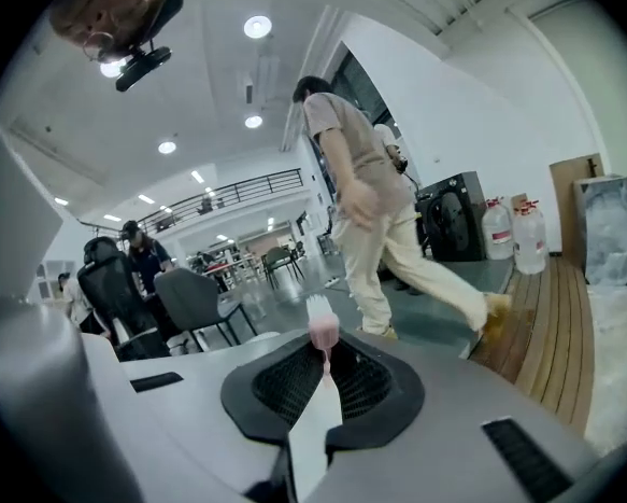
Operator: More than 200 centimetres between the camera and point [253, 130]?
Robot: Yes.
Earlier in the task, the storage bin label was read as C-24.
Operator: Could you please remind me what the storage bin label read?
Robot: The storage bin label read C-24.
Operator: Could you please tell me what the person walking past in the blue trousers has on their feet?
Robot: The person walking past is actually wearing cream-coloured trousers, with yellowish-tan shoes.
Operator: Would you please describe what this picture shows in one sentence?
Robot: A wide-angle view of a bright, high-ceilinged indoor space shows a person walking past, other people and chairs in the background, large plastic bottles on the right, and a pale tool with a pink section in the foreground.
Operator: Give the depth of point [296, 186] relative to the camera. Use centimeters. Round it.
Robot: Approximately 600 centimetres.
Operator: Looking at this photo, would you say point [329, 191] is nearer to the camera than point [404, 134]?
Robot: No.
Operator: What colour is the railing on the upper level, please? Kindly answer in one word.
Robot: Black
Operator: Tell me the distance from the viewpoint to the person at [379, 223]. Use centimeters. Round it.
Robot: Approximately 59 centimetres.
